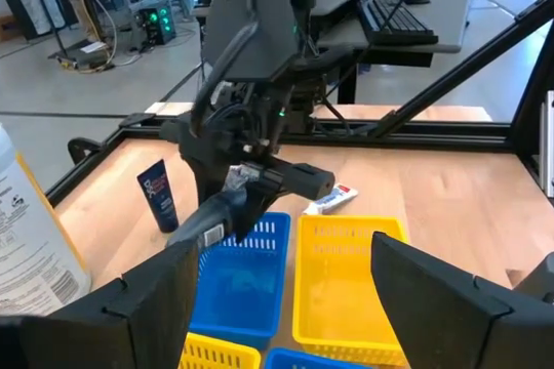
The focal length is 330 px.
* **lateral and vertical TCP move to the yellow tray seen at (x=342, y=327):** right: 80mm, down: 189mm
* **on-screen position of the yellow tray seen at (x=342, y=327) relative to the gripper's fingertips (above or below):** below
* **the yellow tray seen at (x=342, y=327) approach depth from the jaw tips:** 168mm
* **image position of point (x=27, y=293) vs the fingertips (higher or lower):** lower
